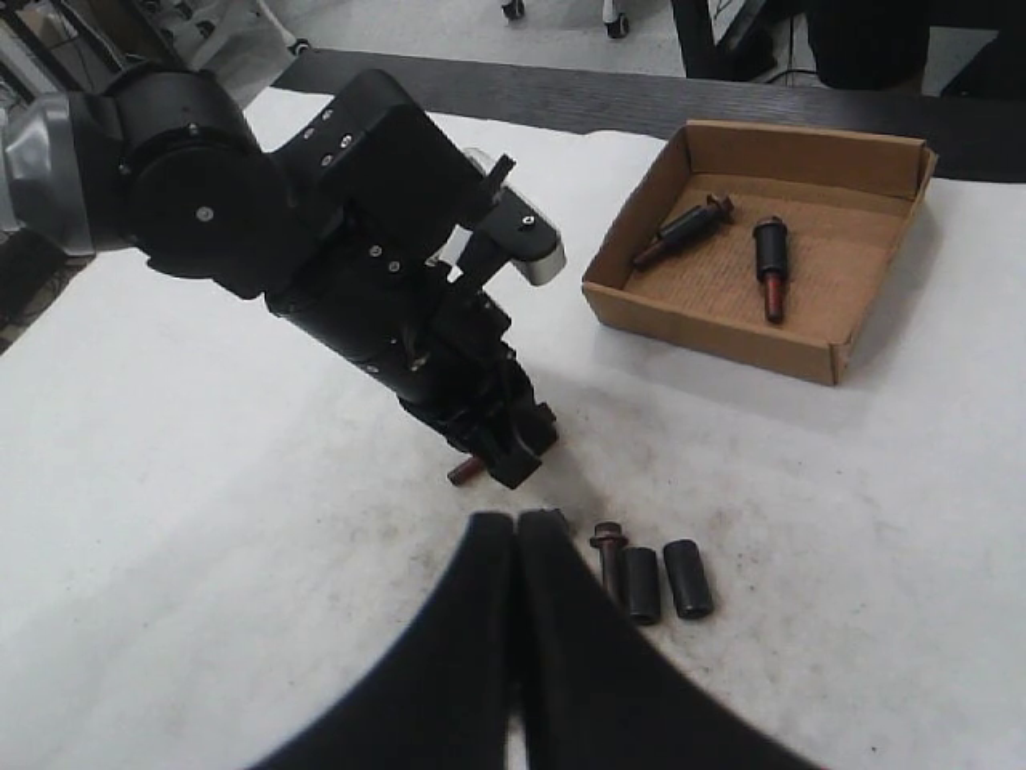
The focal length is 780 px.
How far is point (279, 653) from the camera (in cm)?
44.9
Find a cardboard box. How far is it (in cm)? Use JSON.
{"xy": [845, 191], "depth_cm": 50.2}
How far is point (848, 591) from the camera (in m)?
0.37
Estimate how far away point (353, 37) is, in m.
2.43
